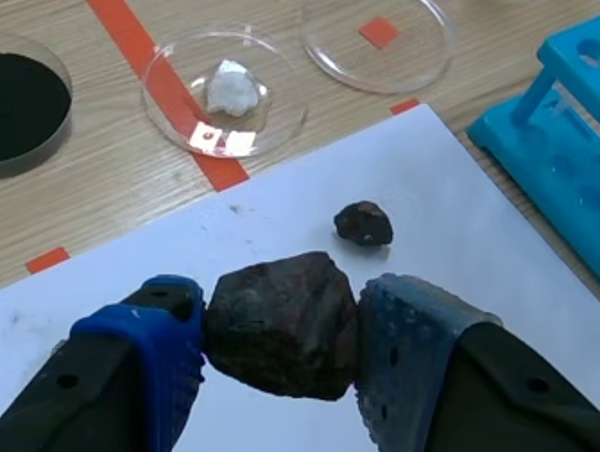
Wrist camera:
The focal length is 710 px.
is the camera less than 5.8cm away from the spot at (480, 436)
Nope.
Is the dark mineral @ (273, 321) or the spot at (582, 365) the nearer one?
The dark mineral @ (273, 321).
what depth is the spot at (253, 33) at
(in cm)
Roughly 42.8cm.
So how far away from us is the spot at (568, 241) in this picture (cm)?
Roughly 37.9cm.
